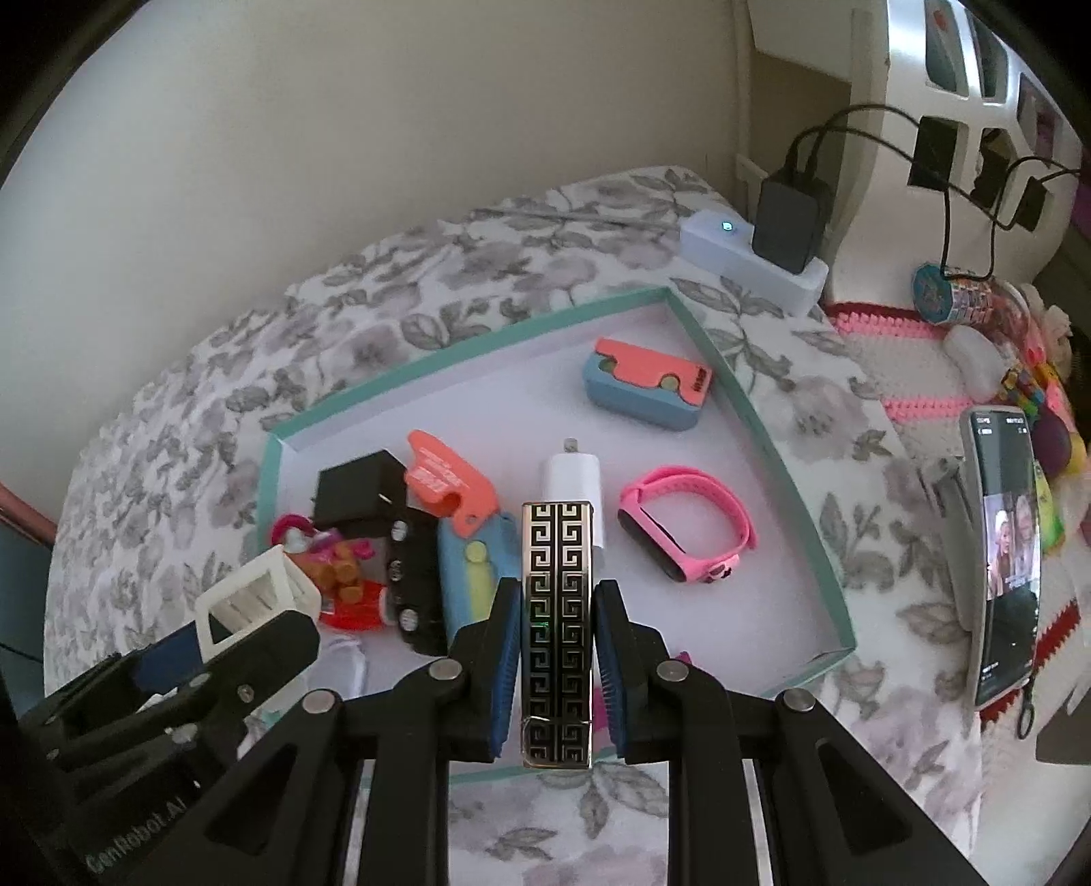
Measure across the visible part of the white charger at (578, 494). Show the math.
Actual size ≈ 2.6 cm
Edge pixels: (540, 497), (602, 493)
Size in the image = √((602 − 540)² + (497 − 493)²) = 62 px
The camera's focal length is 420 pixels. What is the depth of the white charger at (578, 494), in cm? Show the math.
Distance from the camera = focal length × actual size ÷ size in the image = 420 × 2.6 ÷ 62 = 17.6 cm
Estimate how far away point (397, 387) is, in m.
0.26
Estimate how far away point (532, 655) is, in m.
0.11
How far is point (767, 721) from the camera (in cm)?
6.6
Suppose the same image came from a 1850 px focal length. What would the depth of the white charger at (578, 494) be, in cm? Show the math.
Distance from the camera = focal length × actual size ÷ size in the image = 1850 × 2.6 ÷ 62 = 77.6 cm
